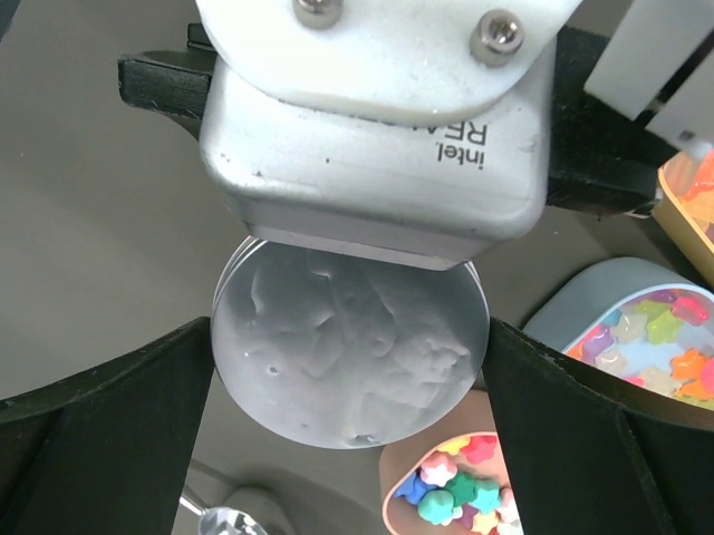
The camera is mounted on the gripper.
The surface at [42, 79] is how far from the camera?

The camera is 189 mm from the surface at [42, 79].

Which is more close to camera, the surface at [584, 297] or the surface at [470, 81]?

Going with the surface at [470, 81].

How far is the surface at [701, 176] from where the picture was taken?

206 mm.

